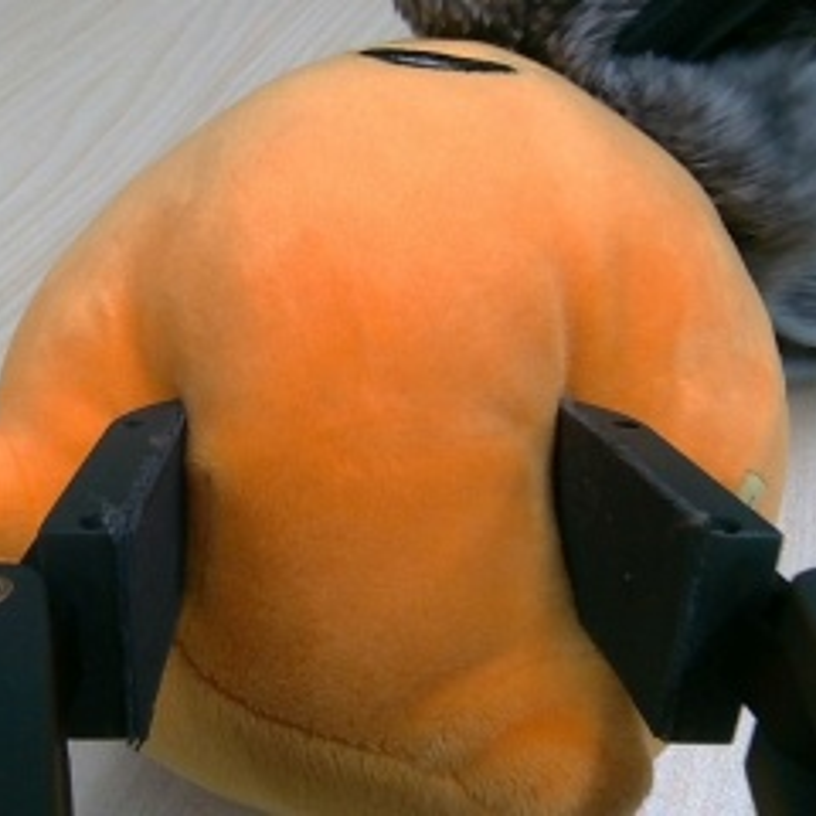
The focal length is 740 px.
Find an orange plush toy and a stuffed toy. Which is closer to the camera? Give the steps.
Orange plush toy: pixel (419, 256), depth: about 8.5 cm
Stuffed toy: pixel (763, 110), depth: about 14.5 cm
Compare the depths: 8.5 < 14.5
Answer: orange plush toy
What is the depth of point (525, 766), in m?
0.081
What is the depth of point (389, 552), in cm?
8.4
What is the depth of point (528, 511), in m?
0.087
